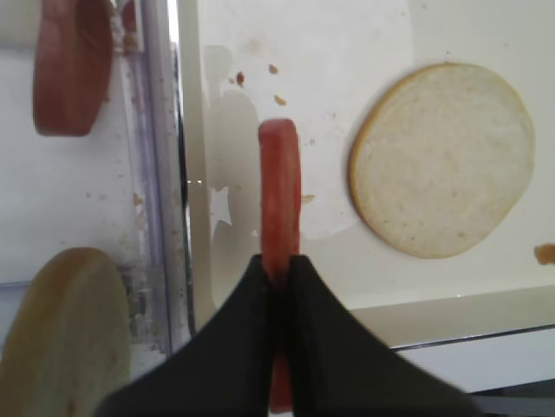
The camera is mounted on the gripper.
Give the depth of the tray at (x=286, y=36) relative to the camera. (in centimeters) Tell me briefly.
18.7 centimetres or so.
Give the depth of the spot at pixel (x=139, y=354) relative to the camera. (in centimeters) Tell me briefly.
21.4 centimetres or so.
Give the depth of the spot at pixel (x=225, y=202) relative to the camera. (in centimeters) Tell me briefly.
20.2 centimetres or so.
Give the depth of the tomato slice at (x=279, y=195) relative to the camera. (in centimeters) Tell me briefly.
11.2 centimetres or so.
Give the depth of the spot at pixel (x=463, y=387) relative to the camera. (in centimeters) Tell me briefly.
26.5 centimetres or so.
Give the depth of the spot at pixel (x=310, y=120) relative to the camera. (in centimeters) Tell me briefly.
19.9 centimetres or so.
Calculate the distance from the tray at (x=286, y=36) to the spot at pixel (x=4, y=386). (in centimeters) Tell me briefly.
Around 16.0 centimetres.
